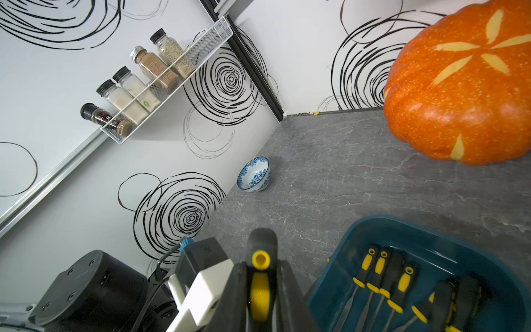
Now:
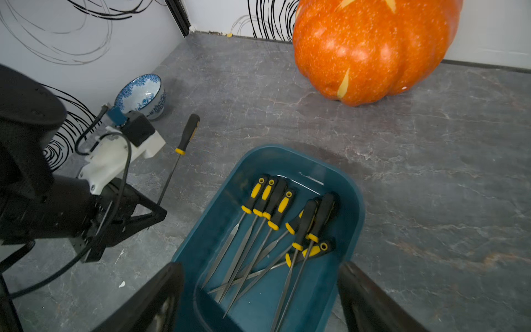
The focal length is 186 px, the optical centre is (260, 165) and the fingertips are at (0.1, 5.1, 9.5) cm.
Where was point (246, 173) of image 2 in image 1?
[354, 243]
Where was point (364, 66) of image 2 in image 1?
[481, 129]
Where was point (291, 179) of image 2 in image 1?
[408, 252]
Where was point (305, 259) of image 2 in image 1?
out of view
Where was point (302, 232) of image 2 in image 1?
[439, 322]
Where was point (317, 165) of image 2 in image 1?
[443, 240]
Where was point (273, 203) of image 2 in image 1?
[390, 278]
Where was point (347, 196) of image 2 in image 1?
[499, 283]
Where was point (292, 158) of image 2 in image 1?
[406, 229]
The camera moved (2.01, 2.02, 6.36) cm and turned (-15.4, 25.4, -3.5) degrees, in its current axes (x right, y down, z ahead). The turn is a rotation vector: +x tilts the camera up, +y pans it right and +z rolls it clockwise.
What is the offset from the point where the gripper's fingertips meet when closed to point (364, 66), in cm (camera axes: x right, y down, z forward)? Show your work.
Match in image 1: (481, 129)
Lens distortion: small, but non-square pixels can throw off triangulation
Estimated depth ~ 24.5 cm
Right of the camera ~ 13.8 cm
Down from the camera ~ -12.2 cm
Offset = (right, down, depth) - fingertips = (13.8, -12.2, 24.5) - (0.1, 5.1, 9.5) = (13.7, -17.3, 15.0) cm
Between the fingers? no
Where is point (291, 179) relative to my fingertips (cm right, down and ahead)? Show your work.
Match in image 1: (408, 252)
Lens distortion: small, but non-square pixels can throw off triangulation
Estimated depth ~ 29.5 cm
Right of the camera = (x - centre x) * depth / focal length = (291 - 260) * 29.5 / 186 = 4.9 cm
Down from the camera = (y - centre y) * depth / focal length = (179 - 165) * 29.5 / 186 = 2.2 cm
Offset = (right, down, depth) - fingertips = (4.9, 2.2, 29.5) - (0.1, 5.1, 9.5) = (4.8, -2.9, 20.0) cm
Between the fingers? no
